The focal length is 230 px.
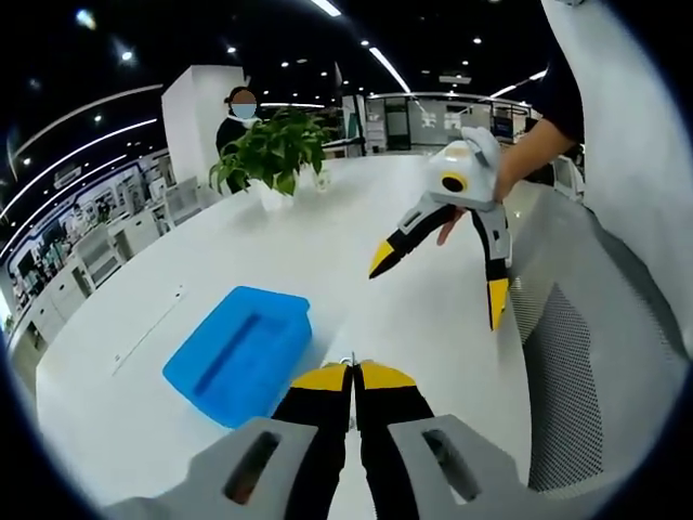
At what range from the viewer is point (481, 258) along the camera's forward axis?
1.202ft

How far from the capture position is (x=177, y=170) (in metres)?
2.558

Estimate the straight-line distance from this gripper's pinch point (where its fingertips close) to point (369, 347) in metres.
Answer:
0.141

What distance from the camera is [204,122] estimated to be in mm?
2155

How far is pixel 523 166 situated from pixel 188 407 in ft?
1.666

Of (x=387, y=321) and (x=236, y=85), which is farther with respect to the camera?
(x=236, y=85)

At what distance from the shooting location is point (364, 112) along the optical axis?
4966 mm

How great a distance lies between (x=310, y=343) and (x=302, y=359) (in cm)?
2.4

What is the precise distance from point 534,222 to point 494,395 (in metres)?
0.279

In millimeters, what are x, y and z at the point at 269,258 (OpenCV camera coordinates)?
(-170, -5, 454)

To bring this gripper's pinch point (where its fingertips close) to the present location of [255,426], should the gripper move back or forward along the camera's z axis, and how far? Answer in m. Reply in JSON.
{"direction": "back", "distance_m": 0.066}

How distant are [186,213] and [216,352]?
250.9cm

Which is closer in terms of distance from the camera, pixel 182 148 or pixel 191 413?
pixel 191 413

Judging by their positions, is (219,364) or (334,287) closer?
(219,364)

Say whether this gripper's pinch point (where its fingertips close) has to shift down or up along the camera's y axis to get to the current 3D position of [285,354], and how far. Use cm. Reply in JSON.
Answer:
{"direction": "down", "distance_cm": 4.0}

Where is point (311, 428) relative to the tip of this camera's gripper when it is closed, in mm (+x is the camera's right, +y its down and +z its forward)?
(-15, -9, -62)

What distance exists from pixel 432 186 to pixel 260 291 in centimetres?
24.2

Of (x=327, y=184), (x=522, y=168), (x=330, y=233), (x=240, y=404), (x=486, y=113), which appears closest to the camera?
(x=240, y=404)

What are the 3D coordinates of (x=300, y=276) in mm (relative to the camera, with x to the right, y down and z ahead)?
(-87, 28, 387)

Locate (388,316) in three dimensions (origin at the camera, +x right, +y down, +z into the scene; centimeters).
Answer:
(4.8, 7.3, 28.6)

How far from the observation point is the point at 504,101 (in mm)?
3575

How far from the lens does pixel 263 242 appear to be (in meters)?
0.524

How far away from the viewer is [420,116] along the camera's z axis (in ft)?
15.150

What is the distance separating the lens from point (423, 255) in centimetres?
39.8

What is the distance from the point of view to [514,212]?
2490 millimetres

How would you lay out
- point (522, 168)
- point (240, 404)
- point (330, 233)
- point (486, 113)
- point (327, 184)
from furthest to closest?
point (486, 113) → point (327, 184) → point (330, 233) → point (522, 168) → point (240, 404)

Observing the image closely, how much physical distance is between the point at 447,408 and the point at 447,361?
0.058 m
